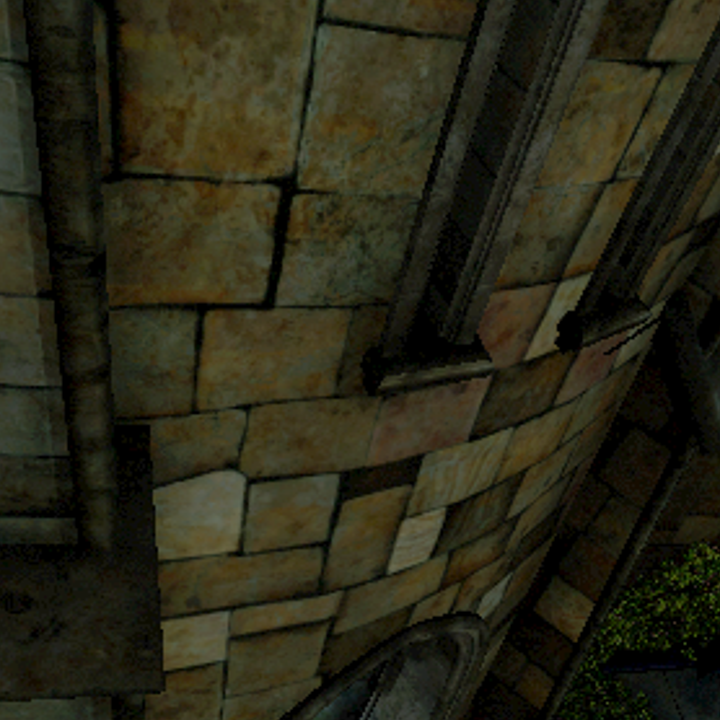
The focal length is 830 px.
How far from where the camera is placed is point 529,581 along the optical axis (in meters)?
6.21

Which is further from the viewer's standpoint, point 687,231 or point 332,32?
point 687,231

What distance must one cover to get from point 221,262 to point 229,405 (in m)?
0.62

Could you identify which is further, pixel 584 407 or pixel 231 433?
pixel 584 407

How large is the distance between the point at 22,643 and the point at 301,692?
2206mm

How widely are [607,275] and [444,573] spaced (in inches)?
79.2

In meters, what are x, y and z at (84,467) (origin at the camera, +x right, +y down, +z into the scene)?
(-0.83, 0.35, 2.64)

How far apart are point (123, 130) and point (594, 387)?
291 cm

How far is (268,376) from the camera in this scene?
307 centimetres

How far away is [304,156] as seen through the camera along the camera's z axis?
2529mm

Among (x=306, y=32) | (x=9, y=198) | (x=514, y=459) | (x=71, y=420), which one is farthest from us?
(x=514, y=459)

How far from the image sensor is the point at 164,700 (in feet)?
13.9

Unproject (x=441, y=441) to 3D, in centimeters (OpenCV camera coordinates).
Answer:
(38, 39, 374)

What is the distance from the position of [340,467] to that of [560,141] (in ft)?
5.06

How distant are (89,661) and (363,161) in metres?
1.92

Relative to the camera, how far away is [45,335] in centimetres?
233

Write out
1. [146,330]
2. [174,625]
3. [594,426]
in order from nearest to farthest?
[146,330] < [174,625] < [594,426]

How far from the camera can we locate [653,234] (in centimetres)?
357

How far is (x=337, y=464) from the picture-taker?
11.5ft

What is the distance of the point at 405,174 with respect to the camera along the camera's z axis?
266 centimetres

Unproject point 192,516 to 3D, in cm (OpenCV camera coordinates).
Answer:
(-67, 66, 344)

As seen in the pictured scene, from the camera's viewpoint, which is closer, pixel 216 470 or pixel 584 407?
pixel 216 470

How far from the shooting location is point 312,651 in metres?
4.40
